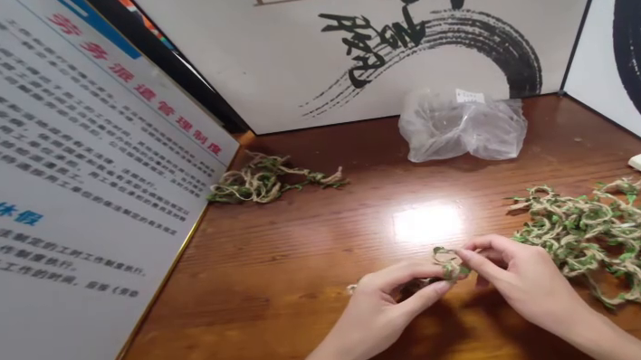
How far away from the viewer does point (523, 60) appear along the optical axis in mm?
476

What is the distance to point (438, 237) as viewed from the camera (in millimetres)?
334

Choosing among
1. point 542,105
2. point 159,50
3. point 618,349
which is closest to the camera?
point 618,349

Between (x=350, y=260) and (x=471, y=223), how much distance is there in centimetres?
16.9

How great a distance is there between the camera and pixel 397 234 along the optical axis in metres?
0.36

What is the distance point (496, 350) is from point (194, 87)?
0.79 m

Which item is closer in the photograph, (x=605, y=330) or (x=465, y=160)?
(x=605, y=330)

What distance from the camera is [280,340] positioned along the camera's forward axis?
32.2cm

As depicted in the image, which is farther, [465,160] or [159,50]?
[159,50]

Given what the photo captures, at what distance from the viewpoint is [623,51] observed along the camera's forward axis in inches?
12.92

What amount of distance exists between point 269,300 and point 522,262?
0.972ft

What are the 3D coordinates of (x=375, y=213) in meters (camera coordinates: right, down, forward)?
(0.078, 0.064, 0.414)

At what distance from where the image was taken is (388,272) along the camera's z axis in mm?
242

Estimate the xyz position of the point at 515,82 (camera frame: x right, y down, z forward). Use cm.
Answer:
(39.4, -28.1, 51.2)

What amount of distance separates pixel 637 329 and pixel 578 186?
0.775 feet

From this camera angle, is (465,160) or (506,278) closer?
(506,278)

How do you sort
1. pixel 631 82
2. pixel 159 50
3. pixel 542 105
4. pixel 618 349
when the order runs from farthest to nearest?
1. pixel 159 50
2. pixel 542 105
3. pixel 631 82
4. pixel 618 349

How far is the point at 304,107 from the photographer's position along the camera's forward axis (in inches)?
25.66

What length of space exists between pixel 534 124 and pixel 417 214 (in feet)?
1.15

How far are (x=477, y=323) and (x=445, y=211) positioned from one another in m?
0.18

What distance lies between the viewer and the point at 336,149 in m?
0.65

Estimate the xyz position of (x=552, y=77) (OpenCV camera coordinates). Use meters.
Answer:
(0.464, -0.294, 0.481)

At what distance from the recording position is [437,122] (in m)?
0.48
